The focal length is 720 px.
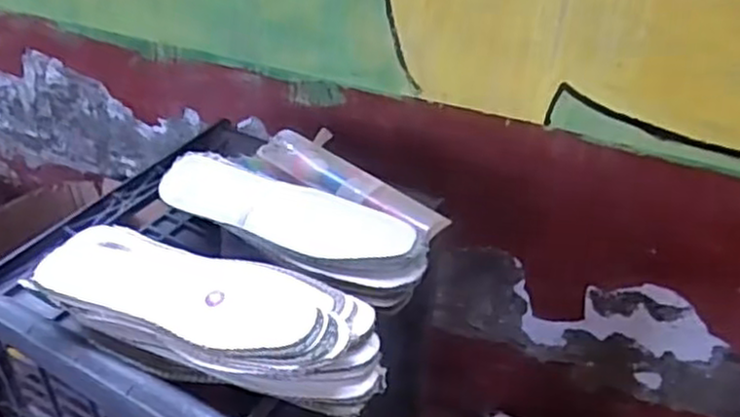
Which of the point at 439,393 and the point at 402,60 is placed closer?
the point at 402,60

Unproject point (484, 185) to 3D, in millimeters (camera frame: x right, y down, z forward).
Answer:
(130, -26, 819)

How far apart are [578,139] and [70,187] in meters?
0.728

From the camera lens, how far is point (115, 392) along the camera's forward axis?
49.6 cm

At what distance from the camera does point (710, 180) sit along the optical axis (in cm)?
71.5

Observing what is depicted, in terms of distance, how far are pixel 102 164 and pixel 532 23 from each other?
691 millimetres

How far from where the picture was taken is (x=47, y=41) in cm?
98.0

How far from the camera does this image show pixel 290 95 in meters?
0.859

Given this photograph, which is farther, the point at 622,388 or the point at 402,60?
the point at 622,388

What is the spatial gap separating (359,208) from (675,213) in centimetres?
35.7

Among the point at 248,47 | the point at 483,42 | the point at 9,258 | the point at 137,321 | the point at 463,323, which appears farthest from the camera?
the point at 463,323

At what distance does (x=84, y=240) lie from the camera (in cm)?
57.2

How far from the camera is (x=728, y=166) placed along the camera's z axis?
697mm

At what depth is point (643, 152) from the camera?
2.365ft

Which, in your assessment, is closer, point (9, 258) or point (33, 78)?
point (9, 258)

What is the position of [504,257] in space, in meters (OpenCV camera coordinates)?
(0.162, 0.059, 0.862)

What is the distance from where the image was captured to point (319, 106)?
849 mm

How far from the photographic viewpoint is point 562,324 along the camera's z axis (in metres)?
0.883

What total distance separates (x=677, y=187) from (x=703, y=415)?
0.326m

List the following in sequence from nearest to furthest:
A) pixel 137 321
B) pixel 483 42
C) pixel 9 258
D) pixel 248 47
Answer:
pixel 137 321 < pixel 9 258 < pixel 483 42 < pixel 248 47

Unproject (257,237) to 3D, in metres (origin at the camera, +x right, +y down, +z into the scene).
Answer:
(-0.091, 0.023, 0.581)

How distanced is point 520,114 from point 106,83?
565 mm

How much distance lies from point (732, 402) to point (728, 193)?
287 millimetres
